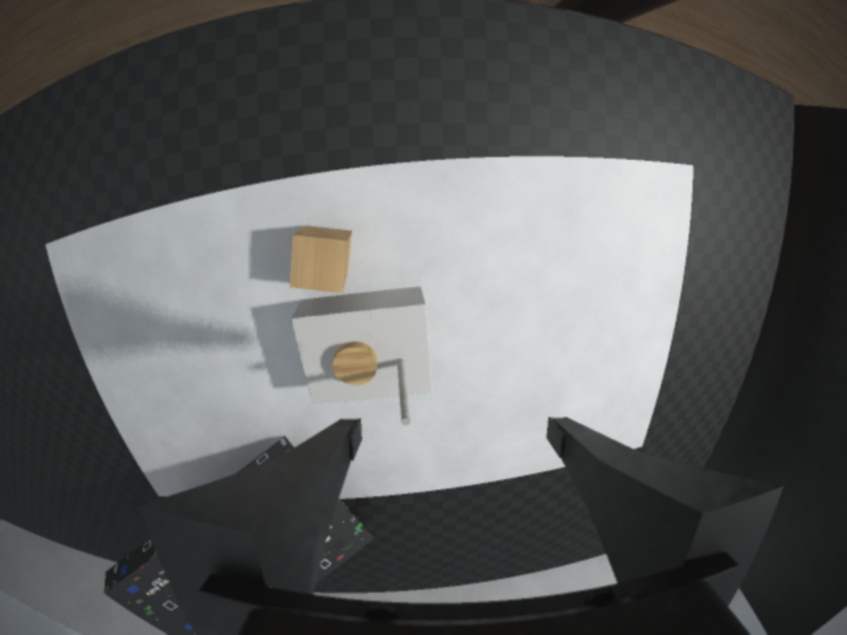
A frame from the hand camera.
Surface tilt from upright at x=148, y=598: 58 deg
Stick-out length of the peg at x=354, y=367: 0.8 centimeters
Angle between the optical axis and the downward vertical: 25 deg
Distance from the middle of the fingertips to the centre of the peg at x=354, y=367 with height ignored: 5.3 centimeters
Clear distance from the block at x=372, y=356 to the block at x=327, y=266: 1.2 centimeters
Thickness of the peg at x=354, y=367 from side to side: 2.8 centimeters
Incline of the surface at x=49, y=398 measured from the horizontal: 0 deg
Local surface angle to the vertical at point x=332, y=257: 90 deg
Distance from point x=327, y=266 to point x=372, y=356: 6.1 centimeters
